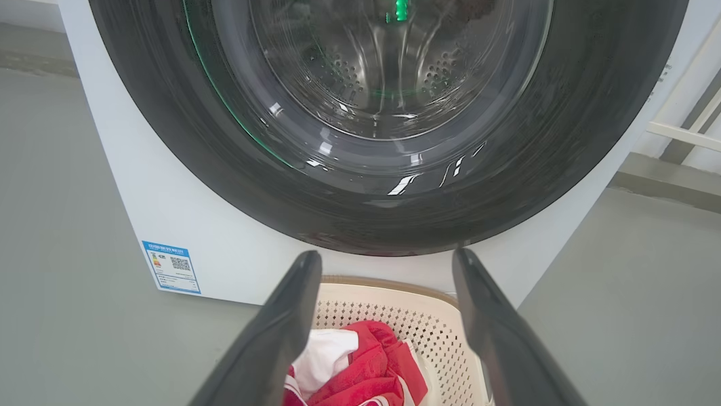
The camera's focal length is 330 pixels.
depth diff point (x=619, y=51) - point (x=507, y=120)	-8.0 centimeters
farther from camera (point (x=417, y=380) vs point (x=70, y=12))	Point (x=417, y=380)
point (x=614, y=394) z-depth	54.5 centimeters
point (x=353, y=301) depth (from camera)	52.8 centimeters
